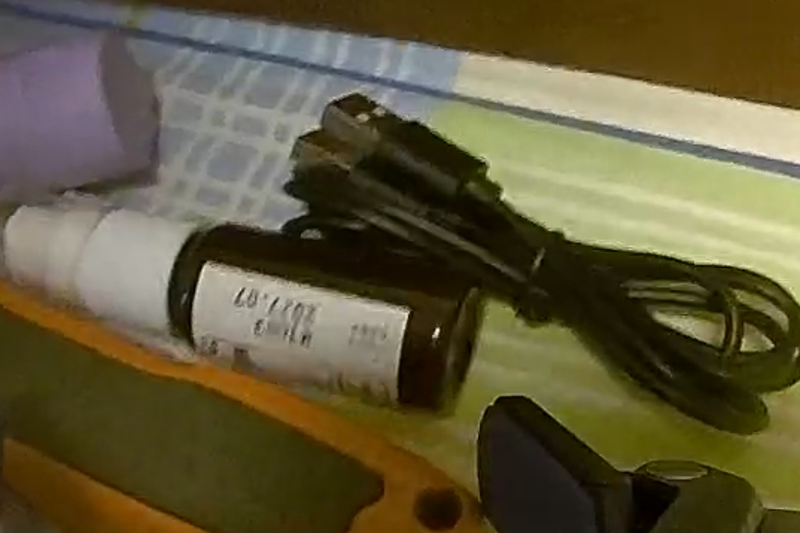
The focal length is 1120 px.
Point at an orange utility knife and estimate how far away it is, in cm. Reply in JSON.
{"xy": [228, 487], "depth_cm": 16.1}
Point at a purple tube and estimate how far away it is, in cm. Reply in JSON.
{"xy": [55, 118], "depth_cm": 20.8}
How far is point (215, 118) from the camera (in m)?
0.230
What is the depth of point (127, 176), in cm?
22.4
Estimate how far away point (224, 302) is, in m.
0.178
